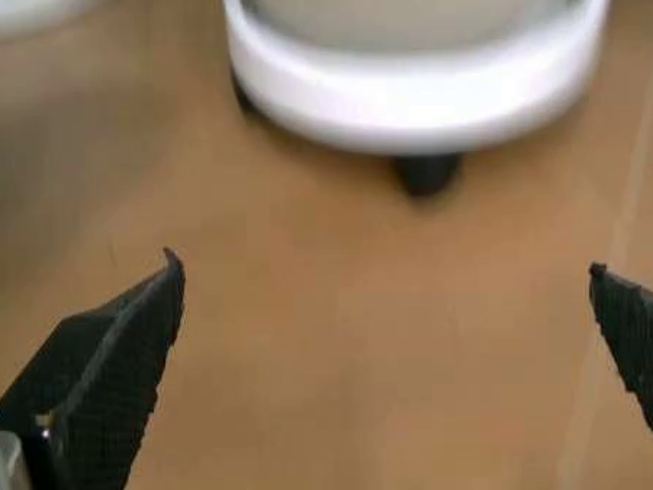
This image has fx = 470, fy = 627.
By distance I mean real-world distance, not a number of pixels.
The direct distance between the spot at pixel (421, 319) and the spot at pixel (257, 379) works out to 12.9 cm.
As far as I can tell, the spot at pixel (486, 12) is 37.8 cm from the camera.
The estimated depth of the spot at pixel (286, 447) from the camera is 30.8 cm.
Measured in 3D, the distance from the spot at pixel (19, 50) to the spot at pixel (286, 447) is 69.2 cm.
